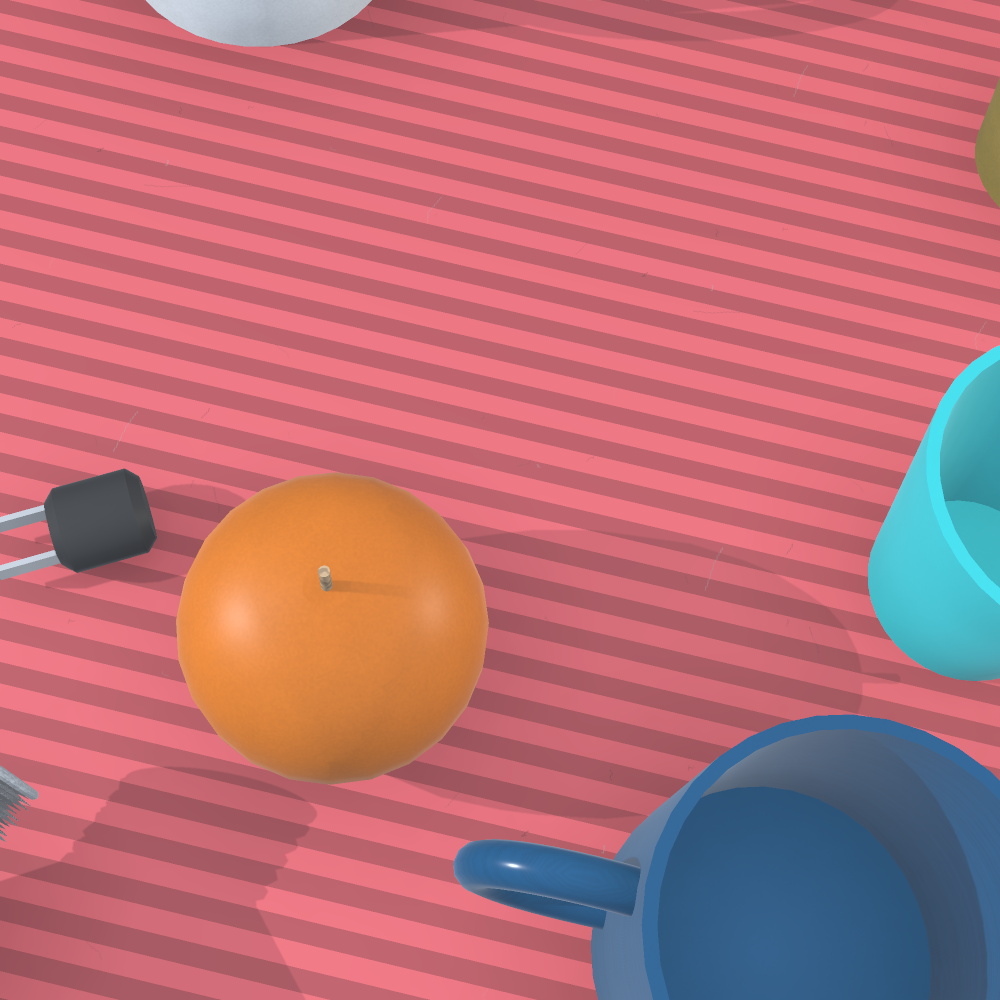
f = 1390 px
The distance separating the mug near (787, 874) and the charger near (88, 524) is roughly 7.7 inches.
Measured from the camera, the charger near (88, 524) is 13.7 inches away.
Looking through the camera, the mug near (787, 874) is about 13.5 inches away.
